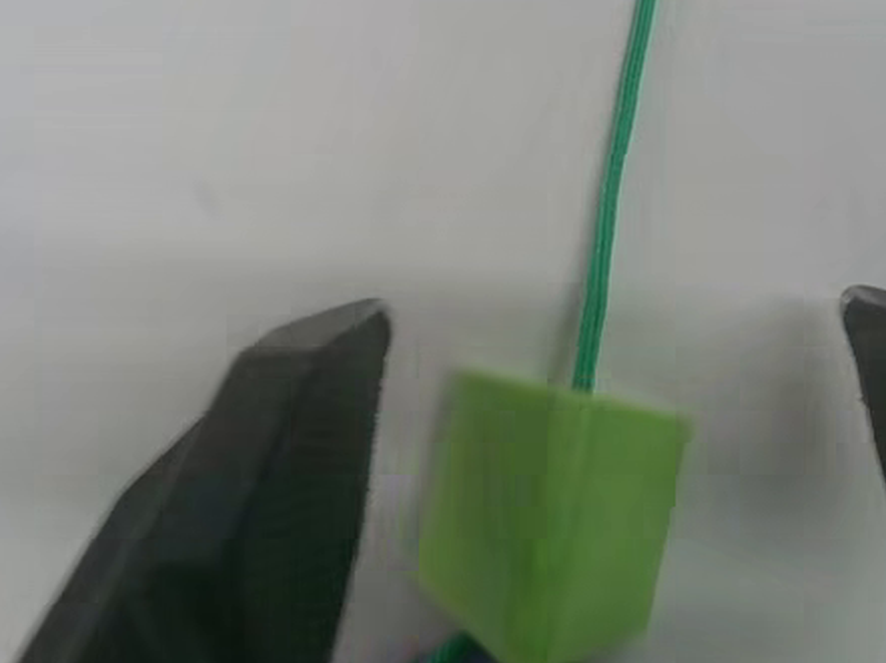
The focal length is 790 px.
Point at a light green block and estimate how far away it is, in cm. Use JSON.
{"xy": [554, 485], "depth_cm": 8.5}
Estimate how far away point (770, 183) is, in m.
0.109
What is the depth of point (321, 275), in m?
0.107
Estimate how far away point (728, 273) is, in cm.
10.7
